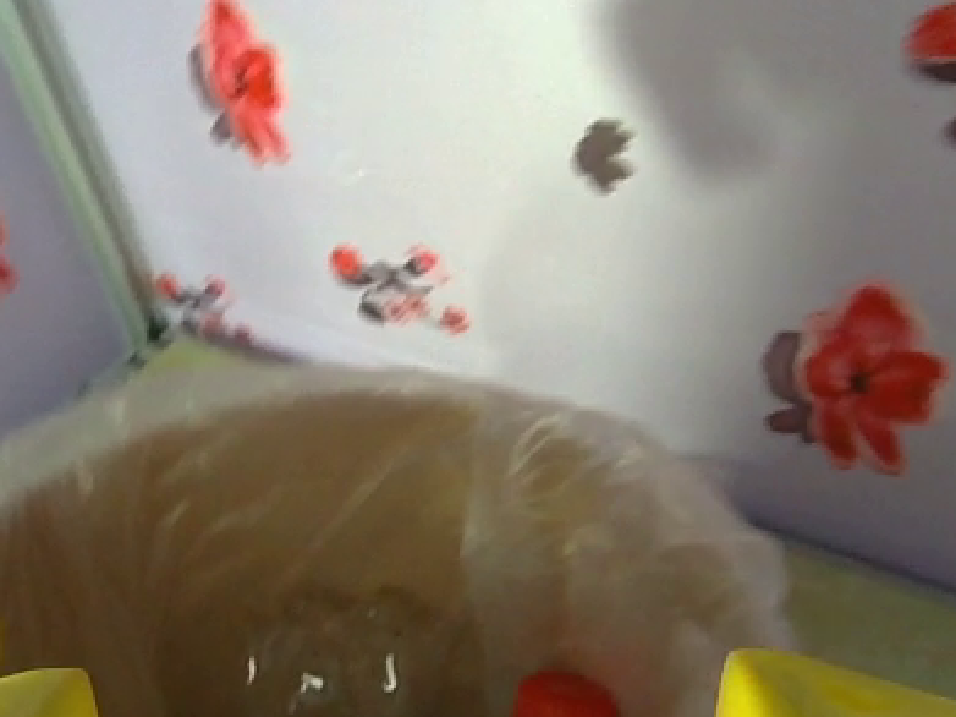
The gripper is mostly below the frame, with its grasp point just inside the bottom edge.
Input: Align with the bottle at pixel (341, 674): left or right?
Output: left
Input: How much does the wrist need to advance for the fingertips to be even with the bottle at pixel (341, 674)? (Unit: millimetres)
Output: 156 millimetres
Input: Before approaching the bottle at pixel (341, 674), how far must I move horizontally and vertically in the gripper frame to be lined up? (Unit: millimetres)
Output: 17 millimetres to the left / 149 millimetres down
